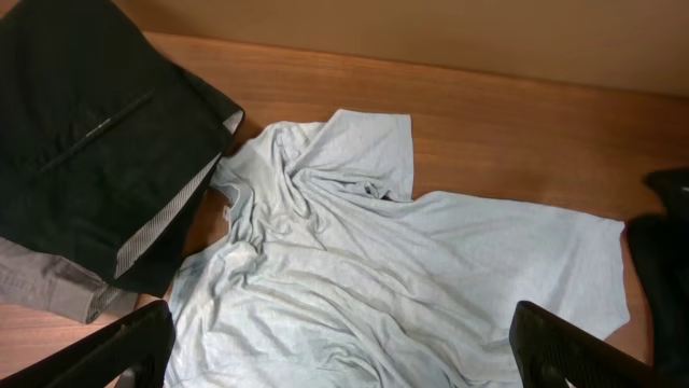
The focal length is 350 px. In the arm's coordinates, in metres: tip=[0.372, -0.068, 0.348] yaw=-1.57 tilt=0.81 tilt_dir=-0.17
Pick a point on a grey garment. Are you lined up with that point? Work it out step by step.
Grey garment: at (360, 285)
Going straight down, the gripper lands at: (292, 317)
Offset right in the image ≈ 0.085 m
Offset up in the image ≈ 0.041 m
Image right, in the arm's axes = (cos(yaw), sin(yaw)) = (cos(-1.57), sin(-1.57)) = (0.001, -1.000)
Image up, in the arm's axes = (-sin(yaw), cos(yaw)) = (1.000, 0.001)
Move = offset right · image right + offset up · image up = 0.085 · (0.001, -1.000) + 0.041 · (1.000, 0.001) = (0.041, -0.085) m
New position = tip + move = (0.372, -0.068) + (0.041, -0.085) = (0.413, -0.153) m
Distance to move = √(0.041² + (-0.085)²) = 0.094 m
Lined up (within 0.02 m)? 0.094 ≥ 0.02, so no
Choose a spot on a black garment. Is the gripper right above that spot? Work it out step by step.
Black garment: at (113, 133)
Going straight down, the gripper lands at: (292, 317)
Offset right in the image ≈ -0.194 m
Offset up in the image ≈ 0.172 m
Image right, in the arm's axes = (cos(yaw), sin(yaw)) = (cos(-1.57), sin(-1.57)) = (0.001, -1.000)
Image up, in the arm's axes = (-sin(yaw), cos(yaw)) = (1.000, 0.001)
Move = offset right · image right + offset up · image up = -0.194 · (0.001, -1.000) + 0.172 · (1.000, 0.001) = (0.172, 0.194) m
New position = tip + move = (0.372, -0.068) + (0.172, 0.194) = (0.544, 0.126) m
Distance to move = √(0.172² + 0.194²) = 0.259 m
Lined up (within 0.02 m)? 0.259 ≥ 0.02, so no
